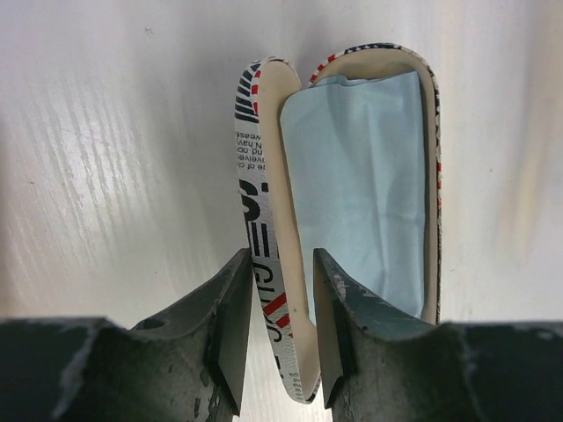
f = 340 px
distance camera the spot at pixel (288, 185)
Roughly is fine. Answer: 16 centimetres
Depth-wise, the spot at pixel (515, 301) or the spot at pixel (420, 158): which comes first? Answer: the spot at pixel (420, 158)
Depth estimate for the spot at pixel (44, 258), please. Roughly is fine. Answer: 15 centimetres
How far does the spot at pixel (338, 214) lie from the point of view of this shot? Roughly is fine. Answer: 17 centimetres
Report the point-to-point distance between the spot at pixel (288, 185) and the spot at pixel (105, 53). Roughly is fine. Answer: 9 centimetres
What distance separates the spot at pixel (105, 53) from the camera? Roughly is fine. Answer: 14 centimetres
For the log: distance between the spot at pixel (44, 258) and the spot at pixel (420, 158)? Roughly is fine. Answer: 18 centimetres
